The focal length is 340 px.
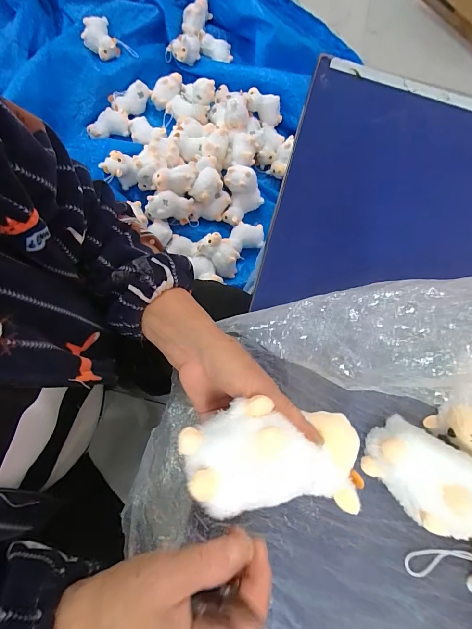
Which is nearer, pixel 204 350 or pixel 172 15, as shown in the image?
pixel 204 350

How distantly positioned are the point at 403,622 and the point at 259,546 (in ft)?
0.62

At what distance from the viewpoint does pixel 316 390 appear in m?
0.34

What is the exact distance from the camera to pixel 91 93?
81.8 centimetres

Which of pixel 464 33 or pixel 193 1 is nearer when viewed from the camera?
pixel 193 1

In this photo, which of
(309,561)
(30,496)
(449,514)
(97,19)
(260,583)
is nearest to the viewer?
(260,583)

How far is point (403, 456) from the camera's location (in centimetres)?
30.1

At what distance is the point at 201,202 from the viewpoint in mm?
854

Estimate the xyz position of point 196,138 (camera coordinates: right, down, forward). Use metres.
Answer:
(-0.111, -0.478, 0.866)

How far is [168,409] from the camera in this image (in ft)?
1.09

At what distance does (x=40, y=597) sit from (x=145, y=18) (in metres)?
1.17

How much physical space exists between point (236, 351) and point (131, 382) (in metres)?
0.27

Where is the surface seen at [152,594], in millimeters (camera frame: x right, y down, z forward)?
(-51, 162, 210)

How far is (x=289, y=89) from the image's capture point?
2.991 feet

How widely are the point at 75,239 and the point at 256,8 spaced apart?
3.134 feet

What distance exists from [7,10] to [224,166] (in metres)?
0.76

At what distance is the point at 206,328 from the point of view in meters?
0.29

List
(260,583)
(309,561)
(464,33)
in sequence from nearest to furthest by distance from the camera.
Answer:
(260,583)
(309,561)
(464,33)

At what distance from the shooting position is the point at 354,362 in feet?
0.93

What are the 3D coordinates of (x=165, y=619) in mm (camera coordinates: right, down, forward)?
(-43, 172, 207)

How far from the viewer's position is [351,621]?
31.6 centimetres

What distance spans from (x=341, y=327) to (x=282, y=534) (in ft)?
0.62

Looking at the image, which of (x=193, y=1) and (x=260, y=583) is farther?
(x=193, y=1)
